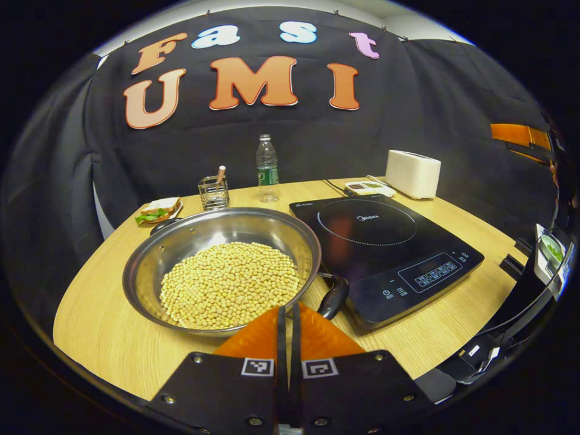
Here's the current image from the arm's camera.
**Question:** Tell me: the pot at x=223, y=269 or the spot at pixel x=191, y=159, which is nearer the camera? Answer in a sentence.
**Answer:** The closer one is the pot at x=223, y=269.

**Question:** the depth at the induction cooktop at x=389, y=251 in centimeters? Answer in a sentence.
**Answer:** The depth is 26.2 cm.

**Question:** Can you see whether the spot at pixel x=373, y=357 or the spot at pixel x=300, y=197 is farther from the camera? Answer in a sentence.
**Answer:** The more distant is the spot at pixel x=300, y=197.

**Question:** need distance the induction cooktop at x=389, y=251 to the pot at x=223, y=269
Answer in centimeters. Tell me briefly.
**Answer:** Close to 25.7 cm.

**Question:** Find the distance between the spot at pixel x=429, y=215 and the camera. Answer in centimeters. Tell me briefly.
**Answer:** 45.2 cm from the camera.

